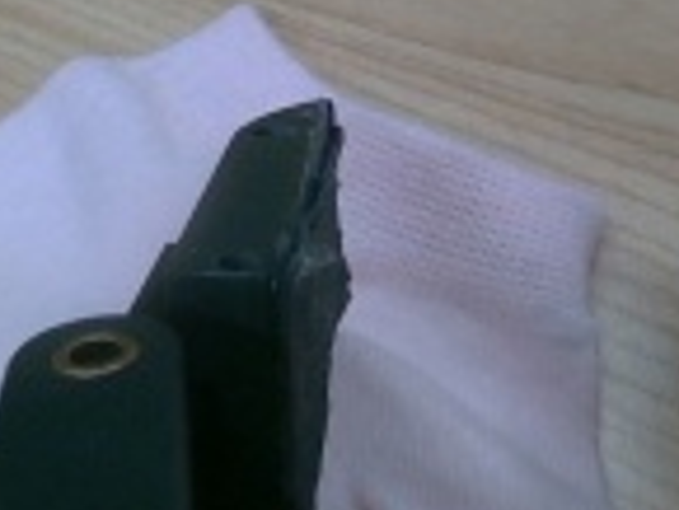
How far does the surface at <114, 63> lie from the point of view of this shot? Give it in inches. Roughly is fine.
Around 6 inches
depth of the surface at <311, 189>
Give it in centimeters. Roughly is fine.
Around 8 centimeters
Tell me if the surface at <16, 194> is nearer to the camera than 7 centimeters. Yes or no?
No
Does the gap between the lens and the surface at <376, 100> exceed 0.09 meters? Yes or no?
Yes
